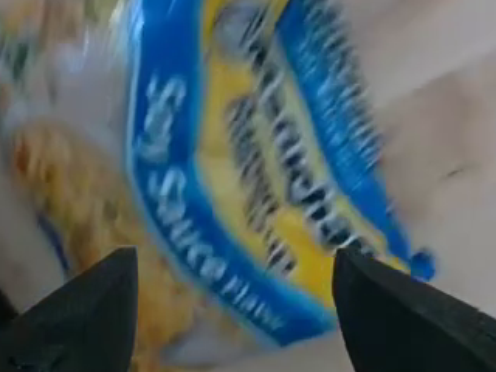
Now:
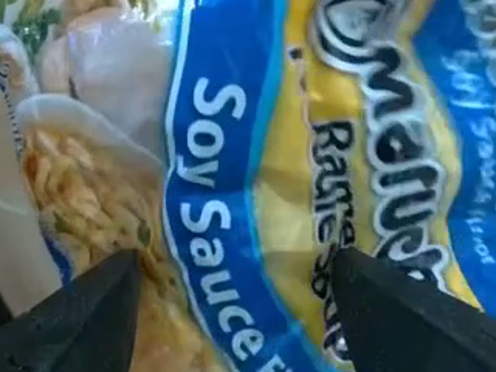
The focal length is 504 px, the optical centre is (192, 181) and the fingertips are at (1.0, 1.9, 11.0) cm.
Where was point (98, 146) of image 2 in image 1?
[76, 144]
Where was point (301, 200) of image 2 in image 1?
[229, 160]
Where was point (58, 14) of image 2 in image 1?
[33, 43]
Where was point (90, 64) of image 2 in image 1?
[66, 81]
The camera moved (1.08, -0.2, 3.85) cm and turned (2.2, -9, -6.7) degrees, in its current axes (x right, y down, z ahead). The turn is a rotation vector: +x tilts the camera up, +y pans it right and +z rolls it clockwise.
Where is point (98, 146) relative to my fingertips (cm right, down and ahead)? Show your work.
Match in image 1: (76, 144)
Lens distortion: small
Without the rotation = (76, 144) rotated by (-2.2, 9, 6.7) degrees = (161, 156)
Parallax in x = 161 - 98 = 63 px
Pixels from centre = 161 - 192 = -31 px
Depth = (focal length · move right - pixels from centre · move ahead) / parallax = (504 · 1.08 - (-31) · 3.85) / 63 = (544.32 - (-119.35)) / 63 = 663.67 / 63 = 10.5 cm
Right of the camera = (x - centre x) · depth / focal length = (98 - 192) · 10.5 / 504 = -2.0 cm
Down from the camera = (y - centre y) · depth / focal length = (146 - 181) · 10.5 / 504 = -0.7 cm
From the fingertips = (right, down, depth) - fingertips = (-2.0, -0.7, 10.5) - (1.0, 1.9, 11.0) = (-3.0, -2.6, -0.5) cm
Between the fingers? no
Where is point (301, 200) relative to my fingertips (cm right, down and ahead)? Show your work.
Match in image 1: (229, 160)
Lens distortion: small, but the shift is too small to rely on once the turn is undone
Estimated depth ≈ 9.5 cm
Right of the camera = (x - centre x) · depth / focal length = (301 - 192) · 9.5 / 504 = 2.1 cm
Down from the camera = (y - centre y) · depth / focal length = (200 - 181) · 9.5 / 504 = 0.4 cm
From the fingertips = (right, down, depth) - fingertips = (2.1, 0.4, 9.5) - (1.0, 1.9, 11.0) = (1.1, -1.5, -1.5) cm
Between the fingers? no
